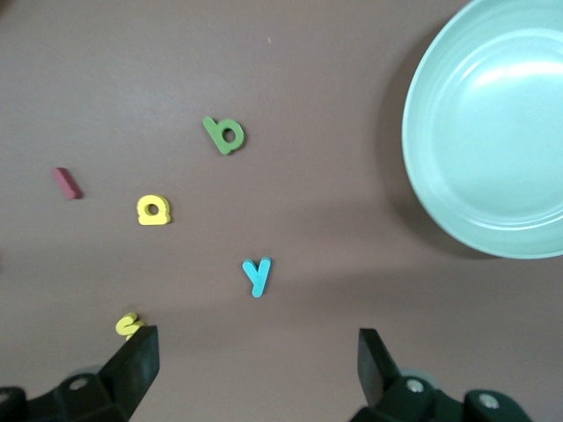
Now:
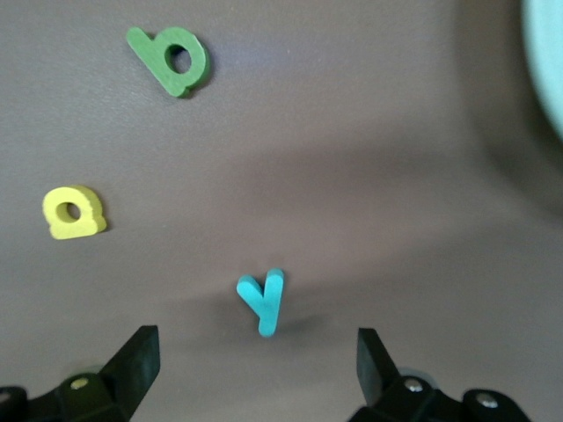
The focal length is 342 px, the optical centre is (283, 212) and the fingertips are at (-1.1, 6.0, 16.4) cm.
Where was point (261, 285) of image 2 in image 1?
[256, 265]
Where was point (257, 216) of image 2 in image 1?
[259, 225]
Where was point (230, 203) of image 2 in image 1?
[245, 215]
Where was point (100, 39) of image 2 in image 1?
[186, 117]
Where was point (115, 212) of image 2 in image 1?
[176, 213]
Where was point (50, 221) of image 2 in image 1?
[139, 214]
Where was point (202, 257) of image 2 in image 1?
[224, 244]
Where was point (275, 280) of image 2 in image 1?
[266, 262]
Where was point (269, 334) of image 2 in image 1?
[258, 296]
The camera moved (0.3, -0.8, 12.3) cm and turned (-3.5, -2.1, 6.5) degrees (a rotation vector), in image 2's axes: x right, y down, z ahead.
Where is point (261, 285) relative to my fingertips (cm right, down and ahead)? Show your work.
In image 1: (256, 265)
Lens distortion: small
Without the rotation = (256, 265) rotated by (3.5, 2.1, -6.5) degrees = (274, 246)
Disparity in y = 246 - 285 = -39 px
Pixels from centre = 246 - 212 = 34 px
Depth = (focal length · move down - pixels from centre · move ahead) / disparity = (342 · (-0.8) - 34 · 12.3) / (-39) = (-273.6 - 418.2) / (-39) = -691.8 / (-39) = 17.7 cm
Right of the camera = (x - centre x) · depth / focal length = (261 - 283) · 17.7 / 342 = -1.1 cm
Down from the camera = (y - centre y) · depth / focal length = (285 - 212) · 17.7 / 342 = 3.8 cm
From the fingertips = (right, down, depth) - fingertips = (-1.1, 3.8, 17.7) - (-1.1, 6.0, 16.4) = (0.0, -2.2, 1.3) cm
Between the fingers? no
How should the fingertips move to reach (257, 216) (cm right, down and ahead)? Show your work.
In image 1: (259, 225)
Lens distortion: small
Without the rotation = (259, 225) rotated by (3.5, 2.1, -6.5) degrees = (272, 206)
Disparity in x = 272 - 257 = 15 px
Pixels from centre = 272 - 283 = -11 px
Depth = (focal length · move right - pixels from centre · move ahead) / disparity = (342 · 0.3 - (-11) · 12.3) / 15 = (102.6 - (-135.3)) / 15 = 237.9 / 15 = 15.9 cm
Right of the camera = (x - centre x) · depth / focal length = (257 - 283) · 15.9 / 342 = -1.2 cm
Down from the camera = (y - centre y) · depth / focal length = (216 - 212) · 15.9 / 342 = 0.2 cm
From the fingertips = (right, down, depth) - fingertips = (-1.2, 0.2, 15.9) - (-1.1, 6.0, 16.4) = (-0.1, -5.8, -0.5) cm
Between the fingers? no
